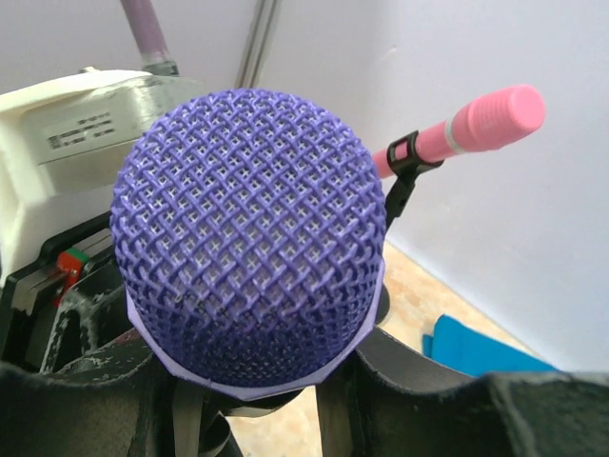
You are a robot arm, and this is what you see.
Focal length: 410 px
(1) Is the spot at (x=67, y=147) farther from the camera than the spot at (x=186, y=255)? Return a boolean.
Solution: true
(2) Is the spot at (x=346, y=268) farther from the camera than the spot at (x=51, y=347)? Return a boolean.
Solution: false
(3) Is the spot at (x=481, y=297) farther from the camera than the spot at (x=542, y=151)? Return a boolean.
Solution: true
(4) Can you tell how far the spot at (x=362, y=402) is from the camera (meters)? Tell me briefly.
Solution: In this image, the depth of the spot at (x=362, y=402) is roughly 0.066 metres.
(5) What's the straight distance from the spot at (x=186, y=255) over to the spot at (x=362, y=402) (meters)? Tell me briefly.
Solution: Taking depth into account, the spot at (x=186, y=255) and the spot at (x=362, y=402) are 0.036 metres apart.
